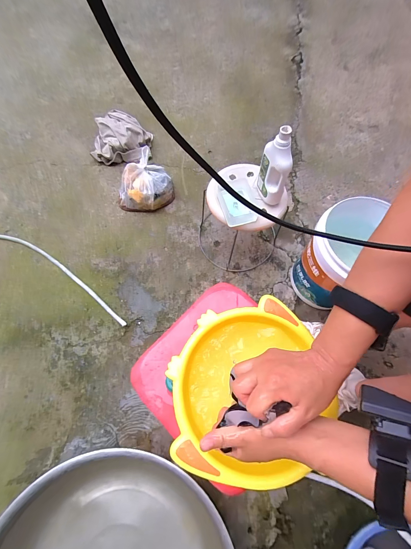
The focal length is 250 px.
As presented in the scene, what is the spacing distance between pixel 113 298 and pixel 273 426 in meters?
0.884

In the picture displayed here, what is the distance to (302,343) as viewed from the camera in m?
0.426

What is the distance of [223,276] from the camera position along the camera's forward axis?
3.511 feet

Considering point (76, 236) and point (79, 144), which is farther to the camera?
point (79, 144)

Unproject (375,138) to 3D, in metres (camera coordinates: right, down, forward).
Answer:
(0.946, -0.755, 1.370)

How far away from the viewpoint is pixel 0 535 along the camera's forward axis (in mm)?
611

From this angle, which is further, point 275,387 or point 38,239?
point 38,239

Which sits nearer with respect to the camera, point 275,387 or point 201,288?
point 275,387

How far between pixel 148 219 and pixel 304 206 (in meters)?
0.762

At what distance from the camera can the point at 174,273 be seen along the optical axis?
1.080 meters

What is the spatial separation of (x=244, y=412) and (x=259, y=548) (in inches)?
32.03

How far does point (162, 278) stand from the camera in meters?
1.062

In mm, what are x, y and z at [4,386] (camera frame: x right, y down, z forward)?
(-716, 400, 880)

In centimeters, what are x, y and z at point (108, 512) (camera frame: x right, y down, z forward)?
(-28.8, 70.5, 73.2)

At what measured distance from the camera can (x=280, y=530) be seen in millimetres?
765

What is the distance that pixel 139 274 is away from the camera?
1073 mm

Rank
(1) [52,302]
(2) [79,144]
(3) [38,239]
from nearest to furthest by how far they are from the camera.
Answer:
(1) [52,302] → (3) [38,239] → (2) [79,144]

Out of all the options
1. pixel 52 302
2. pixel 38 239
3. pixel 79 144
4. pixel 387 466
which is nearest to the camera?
pixel 387 466

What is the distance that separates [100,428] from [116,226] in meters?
0.817

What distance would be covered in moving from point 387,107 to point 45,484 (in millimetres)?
2275

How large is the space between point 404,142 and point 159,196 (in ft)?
4.415

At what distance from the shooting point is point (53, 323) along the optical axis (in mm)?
978

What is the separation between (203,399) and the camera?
42.2 cm
